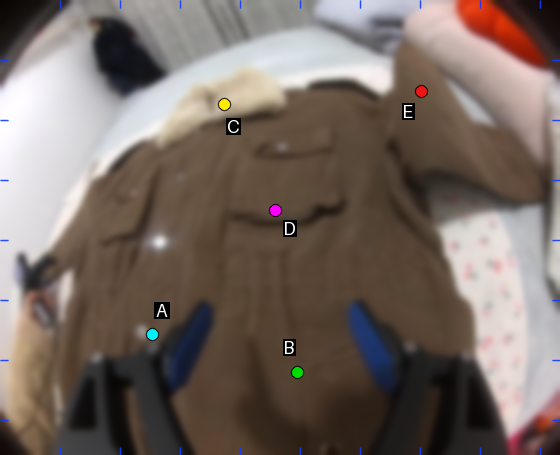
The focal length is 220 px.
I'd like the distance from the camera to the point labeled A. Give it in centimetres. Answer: 17.4 cm
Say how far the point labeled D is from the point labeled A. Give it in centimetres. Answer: 17.6 cm
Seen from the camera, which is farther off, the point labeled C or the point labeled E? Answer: The point labeled C
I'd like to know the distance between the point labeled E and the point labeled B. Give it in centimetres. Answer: 27.5 cm
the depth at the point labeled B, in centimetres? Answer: 13.3 cm
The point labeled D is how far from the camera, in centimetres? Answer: 20.7 cm
